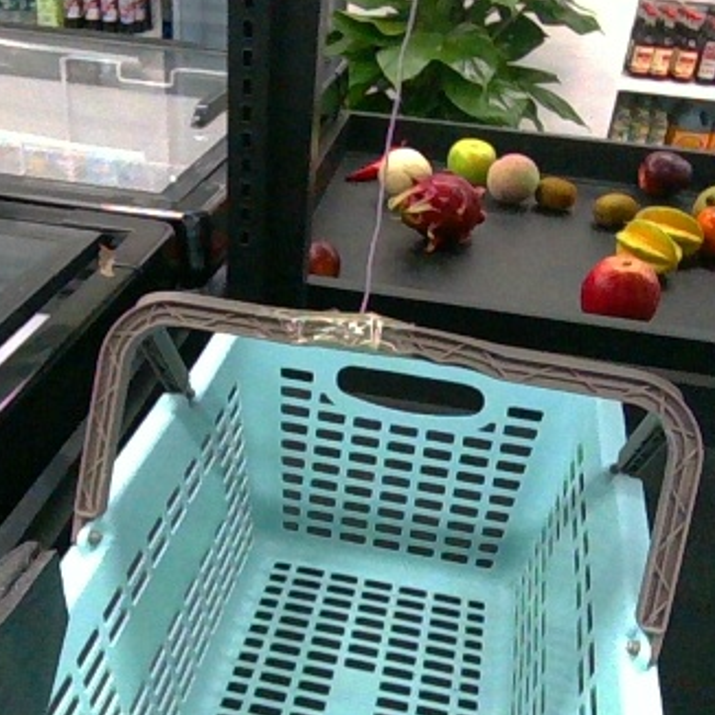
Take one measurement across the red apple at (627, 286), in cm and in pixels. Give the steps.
Real span ~ 9.3 cm
Opposite edges: (584, 281), (660, 291)
Apparent span = sqrt((660 - 584)**2 + (291 - 281)**2) = 77 px
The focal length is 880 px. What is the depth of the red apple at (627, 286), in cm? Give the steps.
Distance from the camera = focal length * real span / apparent span = 880 * 9.3 / 77 = 106.3 cm
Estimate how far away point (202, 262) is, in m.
0.952
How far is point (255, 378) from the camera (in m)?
0.651
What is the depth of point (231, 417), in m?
0.632
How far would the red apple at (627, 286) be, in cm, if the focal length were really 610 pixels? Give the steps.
Distance from the camera = focal length * real span / apparent span = 610 * 9.3 / 77 = 73.7 cm
